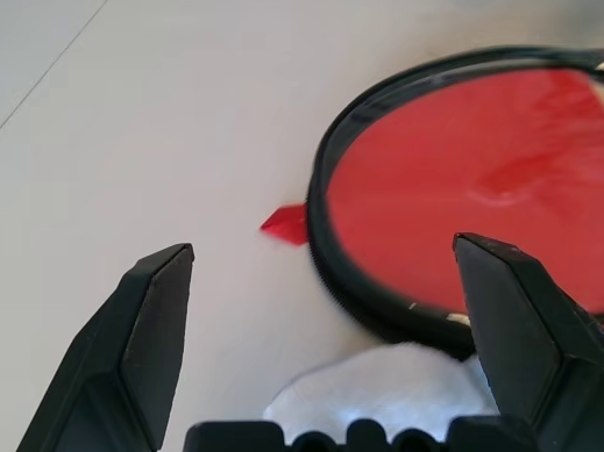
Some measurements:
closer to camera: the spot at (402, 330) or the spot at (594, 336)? It looks like the spot at (594, 336) is nearer.
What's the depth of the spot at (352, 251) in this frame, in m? It's roughly 0.240 m from the lens.
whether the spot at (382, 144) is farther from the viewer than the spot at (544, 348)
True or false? true
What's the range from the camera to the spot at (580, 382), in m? Estimated at 0.074 m.
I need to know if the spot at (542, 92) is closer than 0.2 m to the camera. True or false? false
